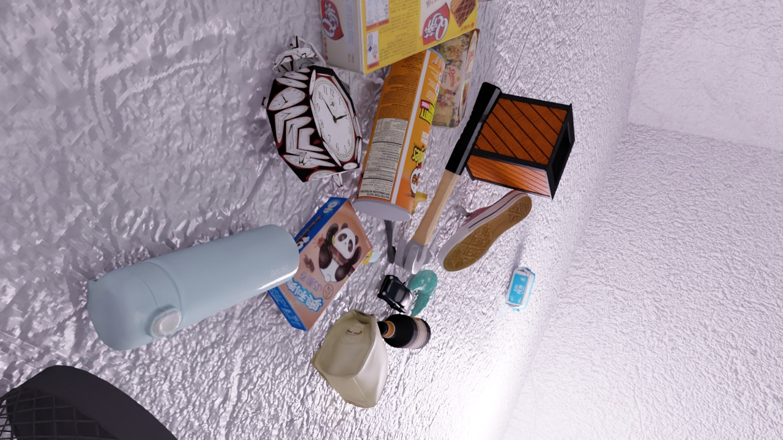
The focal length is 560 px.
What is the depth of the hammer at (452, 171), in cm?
91.0
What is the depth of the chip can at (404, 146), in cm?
71.9
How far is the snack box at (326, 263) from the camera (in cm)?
69.2
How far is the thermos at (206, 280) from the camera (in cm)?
51.0
